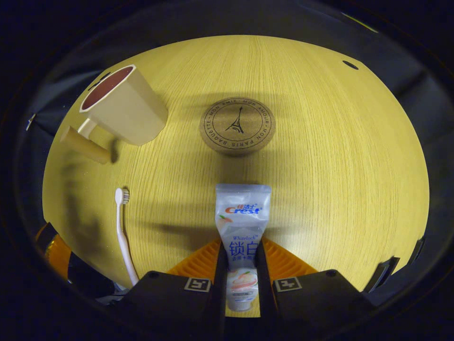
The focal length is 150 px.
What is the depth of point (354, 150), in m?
0.161
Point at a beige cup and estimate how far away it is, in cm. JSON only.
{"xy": [122, 107], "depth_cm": 10.5}
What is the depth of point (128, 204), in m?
0.159
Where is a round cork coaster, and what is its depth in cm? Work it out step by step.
Position in the image: (238, 120)
Edge pixels: (199, 126), (275, 126)
Size in pixels = 275 - 199 = 76 px
True size ≈ 9.3 cm
Depth = focal length * true size / size in pixels = 150 * 9.3 / 76 = 18.4 cm
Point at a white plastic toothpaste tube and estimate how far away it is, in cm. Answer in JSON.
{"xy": [242, 199], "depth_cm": 12.4}
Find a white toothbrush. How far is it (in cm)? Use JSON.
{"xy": [122, 194], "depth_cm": 15.0}
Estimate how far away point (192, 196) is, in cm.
15.8
